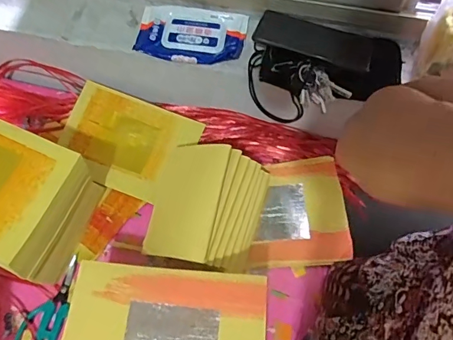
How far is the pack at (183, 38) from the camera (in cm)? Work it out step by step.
Edges: (139, 28), (244, 42)
Physical span ≈ 16.9 cm
Span in the image = √((244 - 139)² + (42 - 28)²) = 106 px
Focal length ≈ 420 px
Depth = focal length × physical span / span in the image = 420 × 16.9 / 106 = 67.0 cm
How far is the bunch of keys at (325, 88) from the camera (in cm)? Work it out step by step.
Edges: (304, 64), (348, 99)
Physical span ≈ 7.9 cm
Span in the image = √((348 - 304)² + (99 - 64)²) = 56 px
Depth = focal length × physical span / span in the image = 420 × 7.9 / 56 = 59.2 cm
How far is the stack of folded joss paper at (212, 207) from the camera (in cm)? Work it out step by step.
Edges: (222, 144), (199, 263)
Physical span ≈ 17.6 cm
Span in the image = √((222 - 199)² + (263 - 144)²) = 121 px
Depth = focal length × physical span / span in the image = 420 × 17.6 / 121 = 61.1 cm
